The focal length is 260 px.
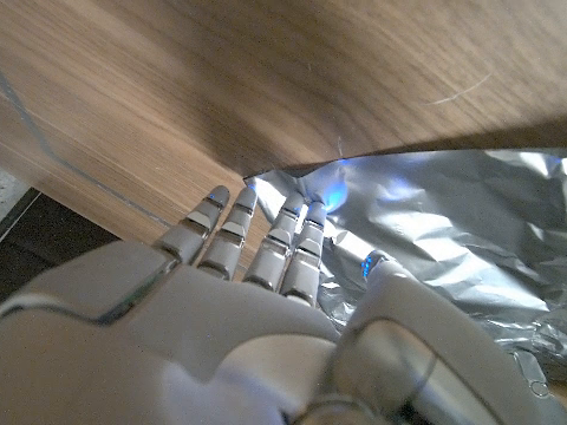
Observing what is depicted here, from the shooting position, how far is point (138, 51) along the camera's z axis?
141mm

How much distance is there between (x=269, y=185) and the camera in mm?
171

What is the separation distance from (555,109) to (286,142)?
106 mm

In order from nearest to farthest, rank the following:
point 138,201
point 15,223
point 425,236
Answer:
point 425,236 < point 138,201 < point 15,223

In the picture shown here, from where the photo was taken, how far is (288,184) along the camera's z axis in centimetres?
16.3

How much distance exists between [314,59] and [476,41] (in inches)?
2.14

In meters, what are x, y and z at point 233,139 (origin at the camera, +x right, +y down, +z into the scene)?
(-0.031, -0.041, 0.161)

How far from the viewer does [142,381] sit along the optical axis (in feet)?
0.147

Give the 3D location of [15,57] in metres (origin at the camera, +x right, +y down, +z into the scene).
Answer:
(-0.187, -0.100, 0.178)

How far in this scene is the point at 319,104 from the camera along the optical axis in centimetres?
12.4

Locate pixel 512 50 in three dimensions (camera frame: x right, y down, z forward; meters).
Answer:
(0.072, -0.047, 0.088)

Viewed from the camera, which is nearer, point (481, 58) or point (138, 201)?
point (481, 58)

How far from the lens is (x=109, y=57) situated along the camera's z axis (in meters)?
0.150

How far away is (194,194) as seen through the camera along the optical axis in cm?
22.5

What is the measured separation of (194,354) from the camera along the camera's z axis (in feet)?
0.168

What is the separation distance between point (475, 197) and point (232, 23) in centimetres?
12.9

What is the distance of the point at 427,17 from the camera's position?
0.089 m

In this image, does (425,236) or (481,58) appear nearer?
(481,58)

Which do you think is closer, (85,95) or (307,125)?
(307,125)

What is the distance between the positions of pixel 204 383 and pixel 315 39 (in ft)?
0.367

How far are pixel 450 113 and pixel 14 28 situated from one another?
24.9 centimetres

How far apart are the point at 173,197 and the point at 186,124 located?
98 millimetres

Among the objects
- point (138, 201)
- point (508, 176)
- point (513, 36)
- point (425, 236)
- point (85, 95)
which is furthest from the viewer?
point (138, 201)
